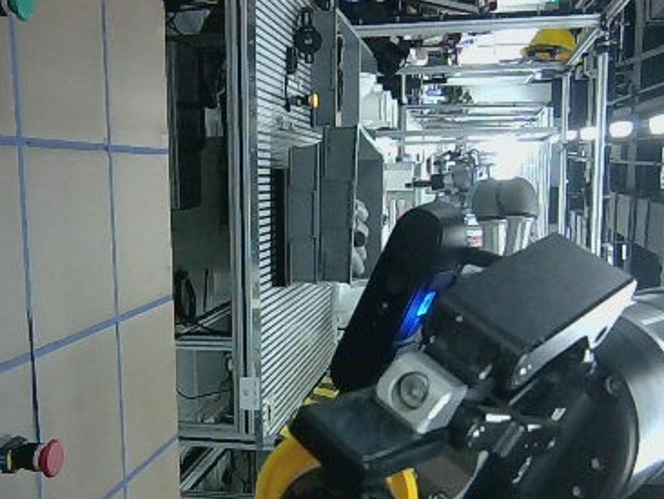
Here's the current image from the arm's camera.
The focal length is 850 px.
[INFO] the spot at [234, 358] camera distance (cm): 197.4
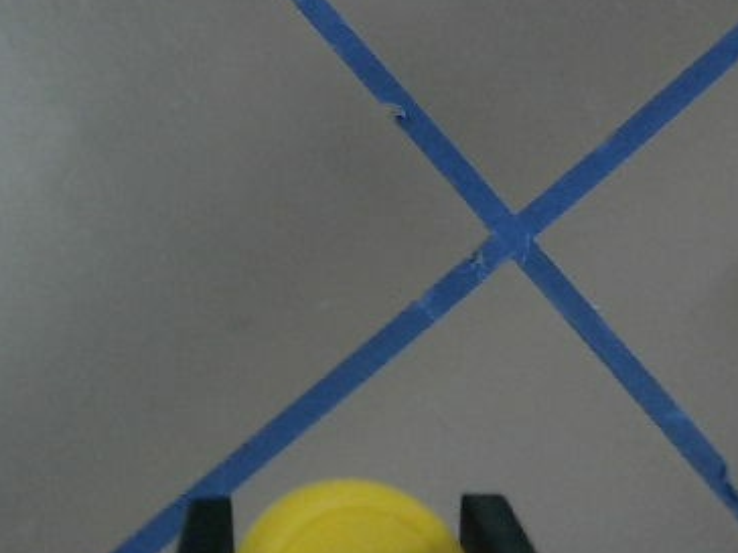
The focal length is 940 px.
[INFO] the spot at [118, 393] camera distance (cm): 31.6
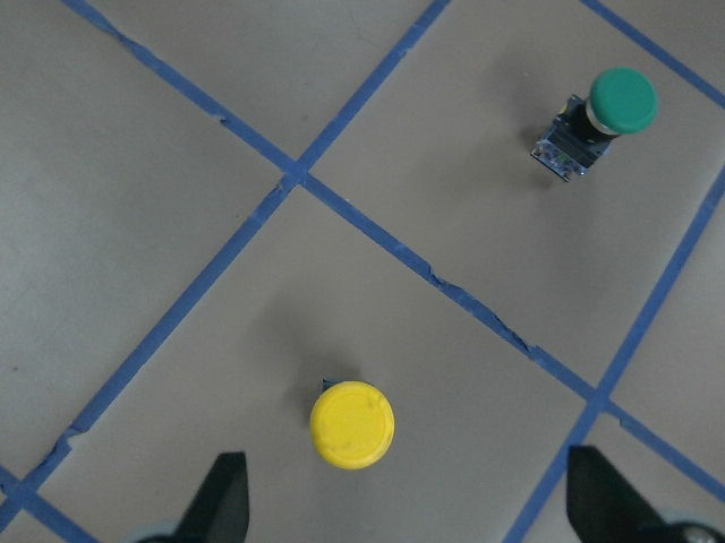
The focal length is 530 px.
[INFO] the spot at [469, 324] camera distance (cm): 33.3
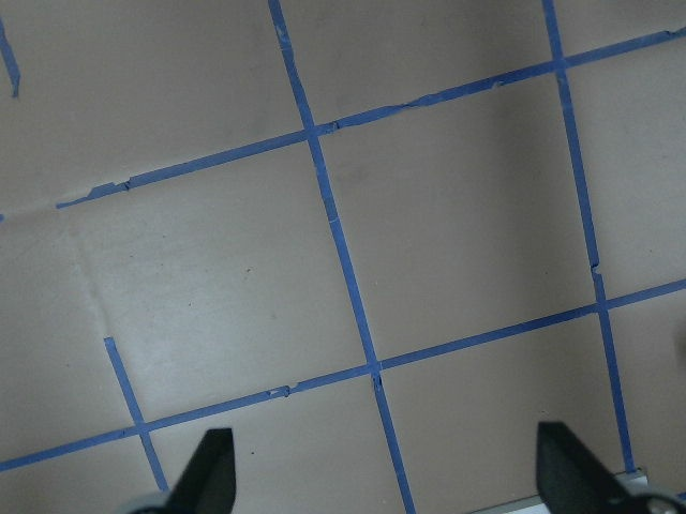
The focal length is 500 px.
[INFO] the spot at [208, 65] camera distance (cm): 45.1
